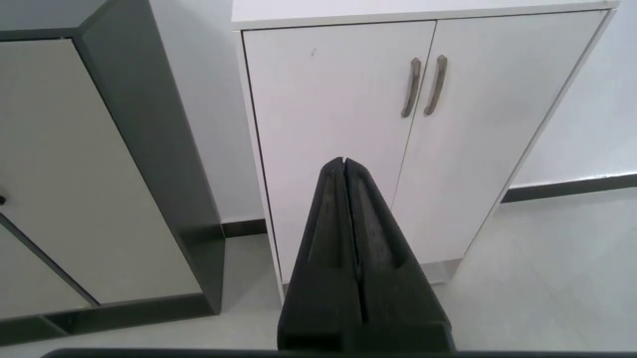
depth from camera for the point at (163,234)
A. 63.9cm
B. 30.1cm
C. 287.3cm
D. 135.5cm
A
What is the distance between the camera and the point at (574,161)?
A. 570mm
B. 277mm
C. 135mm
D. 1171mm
D
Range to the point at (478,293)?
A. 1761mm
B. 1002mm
B
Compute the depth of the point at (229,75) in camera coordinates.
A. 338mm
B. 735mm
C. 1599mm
B
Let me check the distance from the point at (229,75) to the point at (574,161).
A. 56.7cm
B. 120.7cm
B
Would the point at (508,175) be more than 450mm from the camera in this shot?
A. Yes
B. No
A
